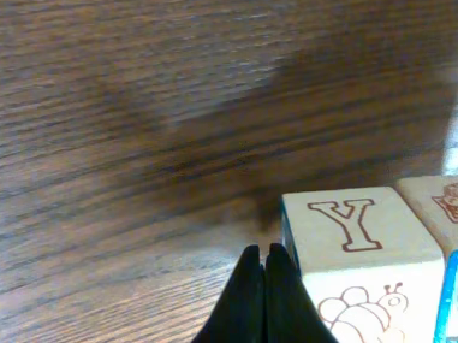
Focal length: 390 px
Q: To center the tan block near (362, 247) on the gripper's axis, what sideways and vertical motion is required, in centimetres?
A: Pointing the fingers straight at the tan block near (362, 247) calls for a shift of 2.1 cm right and 1.3 cm up.
